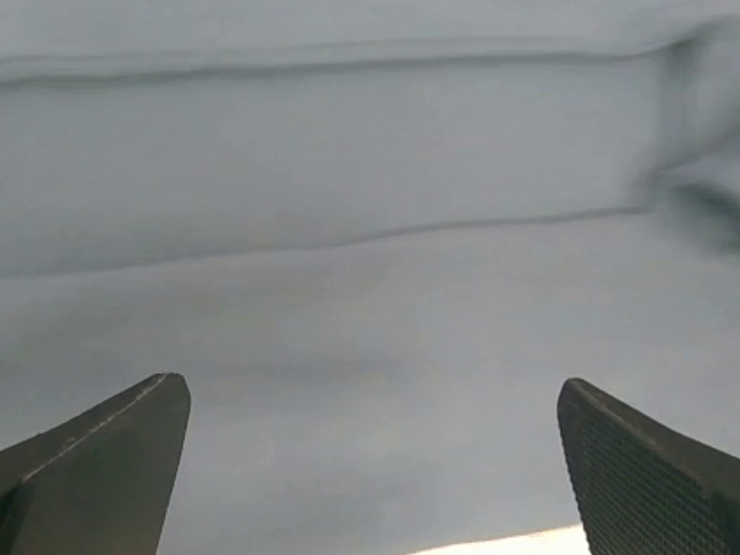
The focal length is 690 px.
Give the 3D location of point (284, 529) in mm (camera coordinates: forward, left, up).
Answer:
(229, 29, -85)

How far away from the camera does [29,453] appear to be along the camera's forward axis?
9.7 centimetres

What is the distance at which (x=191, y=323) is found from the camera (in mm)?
220

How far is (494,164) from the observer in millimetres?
239

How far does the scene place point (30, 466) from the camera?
92 mm

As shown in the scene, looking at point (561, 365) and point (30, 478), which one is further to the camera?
point (561, 365)

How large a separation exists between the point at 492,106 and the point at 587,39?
0.142 ft

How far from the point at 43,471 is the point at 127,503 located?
0.029 m

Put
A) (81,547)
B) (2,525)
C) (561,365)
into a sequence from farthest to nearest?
(561,365) → (81,547) → (2,525)

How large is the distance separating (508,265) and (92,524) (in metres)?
0.171

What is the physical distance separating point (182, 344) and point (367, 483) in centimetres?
7.8

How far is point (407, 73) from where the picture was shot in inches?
9.11

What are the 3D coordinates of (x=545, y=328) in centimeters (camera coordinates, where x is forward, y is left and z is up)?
(24.6, -6.3, -1.8)

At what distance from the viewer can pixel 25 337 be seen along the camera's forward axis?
21.0cm

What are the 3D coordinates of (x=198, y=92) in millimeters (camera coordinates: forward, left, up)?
(218, 53, 57)

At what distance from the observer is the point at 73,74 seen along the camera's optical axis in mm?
210

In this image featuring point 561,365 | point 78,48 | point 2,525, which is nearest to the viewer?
point 2,525

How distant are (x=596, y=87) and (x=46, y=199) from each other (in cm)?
18.7

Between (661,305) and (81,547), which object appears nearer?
(81,547)

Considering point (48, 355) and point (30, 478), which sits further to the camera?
point (48, 355)

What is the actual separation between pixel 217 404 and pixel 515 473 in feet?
0.355

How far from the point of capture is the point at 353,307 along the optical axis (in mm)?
231

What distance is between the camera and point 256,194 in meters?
0.223
